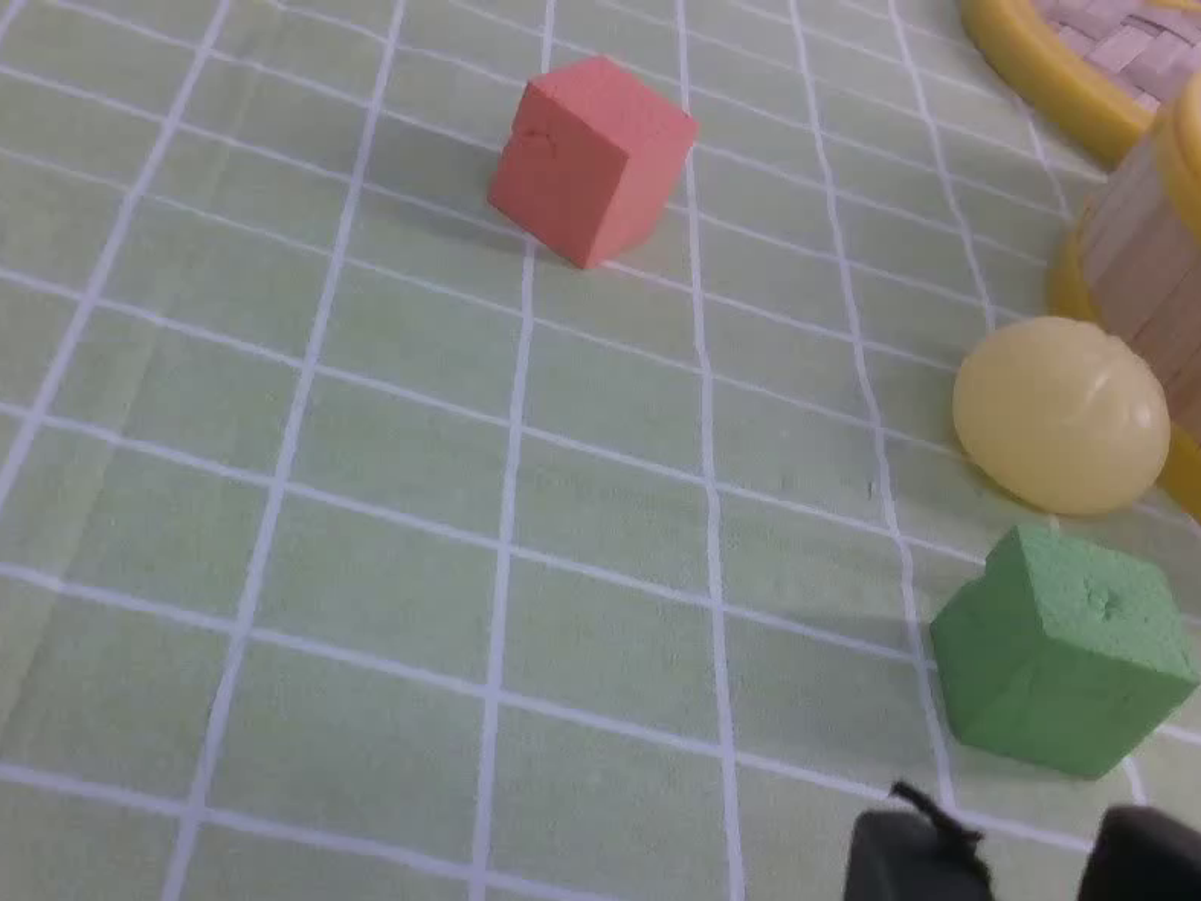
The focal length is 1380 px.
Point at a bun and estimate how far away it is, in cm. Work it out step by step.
Pixel: (1061, 416)
Edges: (975, 346), (1150, 486)
Size in the image = √((1150 - 975)² + (486 - 346)²) = 224 px
Actual size ≈ 5.5 cm
Distance = focal length × actual size / size in the image = 1380 × 5.5 / 224 = 33.9 cm
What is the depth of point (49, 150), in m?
0.32
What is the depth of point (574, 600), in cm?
27.6
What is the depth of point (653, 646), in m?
0.28
